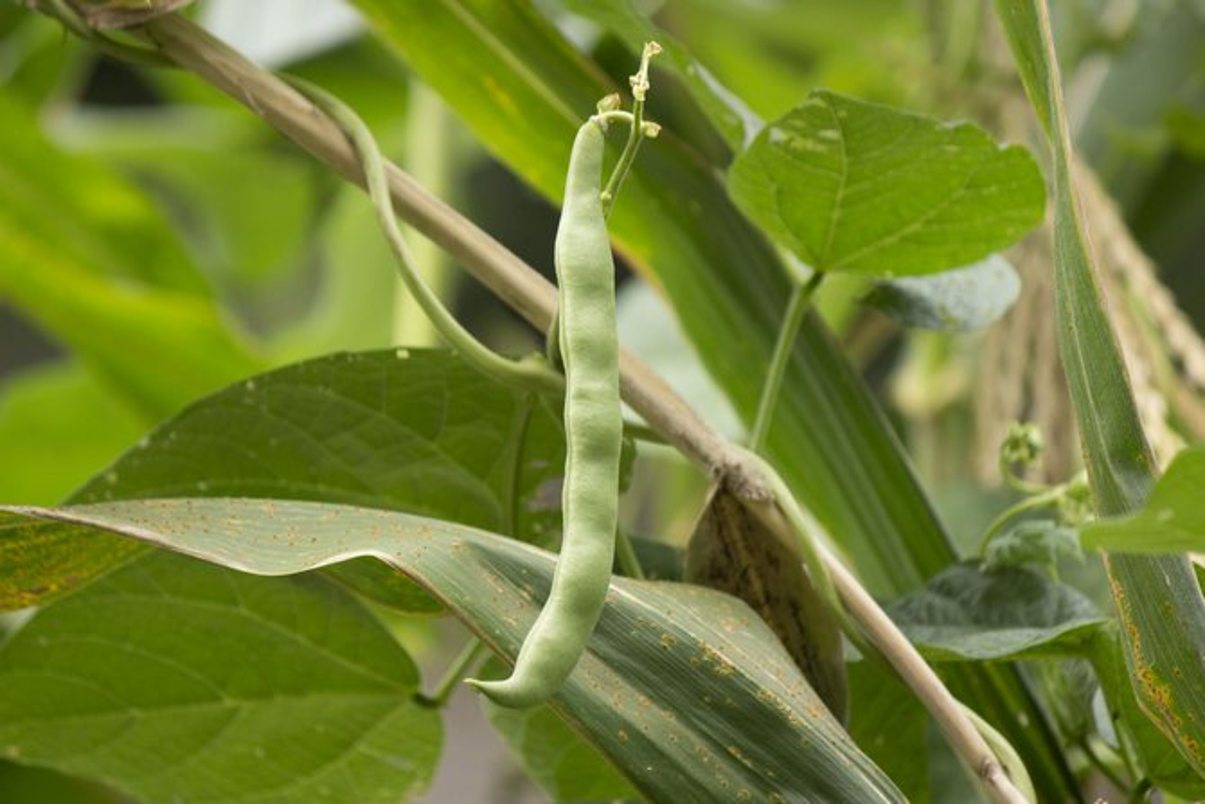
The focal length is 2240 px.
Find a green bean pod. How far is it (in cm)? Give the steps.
Pixel: (581, 437)
Edge pixels: (549, 696), (598, 125)
Span in the image = √((598 − 549)² + (696 − 125)²) = 573 px
Physical span ≈ 11.2 cm
Distance = focal length × physical span / span in the image = 2240 × 11.2 / 573 = 43.8 cm
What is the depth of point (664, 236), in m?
0.68
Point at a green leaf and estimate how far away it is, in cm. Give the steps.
Pixel: (883, 187)
Edge pixels: (729, 173), (1042, 205)
Span in the image = √((1042 − 729)² + (205 − 173)²) = 315 px
Physical span ≈ 8.0 cm
Distance = focal length × physical span / span in the image = 2240 × 8.0 / 315 = 56.9 cm
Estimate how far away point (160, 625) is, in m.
0.59
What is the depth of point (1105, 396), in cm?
49.2
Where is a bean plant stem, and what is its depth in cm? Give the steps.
Pixel: (783, 357)
Edge pixels: (752, 448), (813, 272)
Span in the image = √((813 − 752)² + (448 − 272)²) = 186 px
Physical span ≈ 4.8 cm
Distance = focal length × physical span / span in the image = 2240 × 4.8 / 186 = 57.8 cm
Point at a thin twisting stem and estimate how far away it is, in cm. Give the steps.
Pixel: (412, 272)
Edge pixels: (294, 78), (553, 394)
Span in the image = √((553 − 294)² + (394 − 78)²) = 409 px
Physical span ≈ 9.3 cm
Distance = focal length × physical span / span in the image = 2240 × 9.3 / 409 = 50.9 cm
